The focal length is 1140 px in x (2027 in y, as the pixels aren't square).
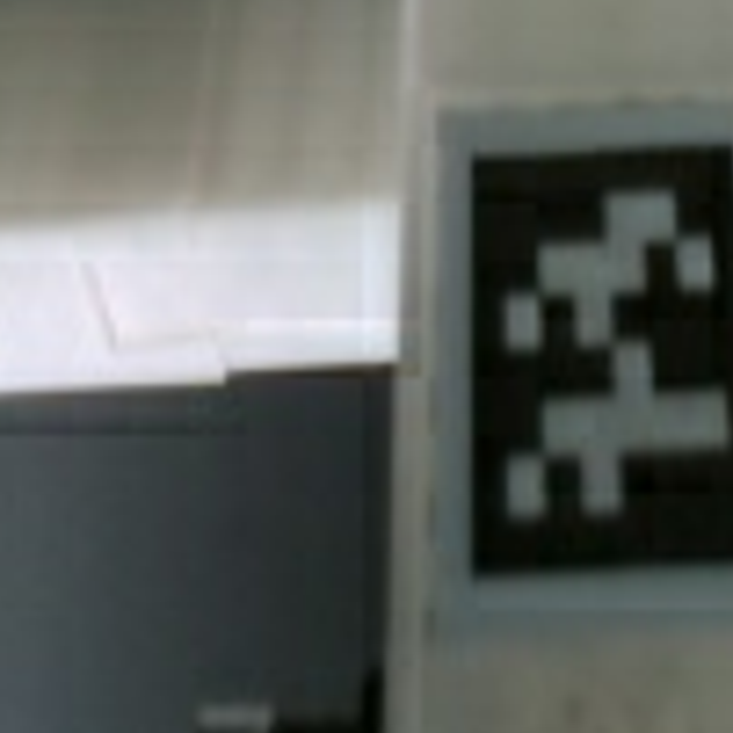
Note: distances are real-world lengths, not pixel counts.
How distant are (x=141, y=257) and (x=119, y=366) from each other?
0.61 inches

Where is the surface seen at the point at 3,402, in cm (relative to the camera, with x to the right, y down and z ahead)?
(-7.0, 0.3, 24.1)

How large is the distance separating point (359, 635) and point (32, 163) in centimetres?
12.1

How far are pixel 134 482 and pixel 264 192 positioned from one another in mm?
98

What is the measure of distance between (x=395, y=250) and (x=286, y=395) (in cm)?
7.2

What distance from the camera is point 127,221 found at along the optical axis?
0.17 m

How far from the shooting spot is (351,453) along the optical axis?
23.7 cm

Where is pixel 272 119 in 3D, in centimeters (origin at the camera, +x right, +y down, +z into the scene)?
(-1.3, -2.0, 16.6)

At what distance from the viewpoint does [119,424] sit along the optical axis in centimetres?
24.1

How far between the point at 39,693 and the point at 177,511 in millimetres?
64

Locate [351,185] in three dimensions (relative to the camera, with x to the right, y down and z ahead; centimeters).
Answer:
(-0.2, -1.4, 16.0)

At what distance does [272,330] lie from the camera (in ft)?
0.56

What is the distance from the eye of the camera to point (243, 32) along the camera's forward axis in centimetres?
17.2

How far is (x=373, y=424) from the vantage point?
233 mm

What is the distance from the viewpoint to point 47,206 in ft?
0.55

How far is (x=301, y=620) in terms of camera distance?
270 millimetres

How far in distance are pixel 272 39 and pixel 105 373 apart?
0.04 metres

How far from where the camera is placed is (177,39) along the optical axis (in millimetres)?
174
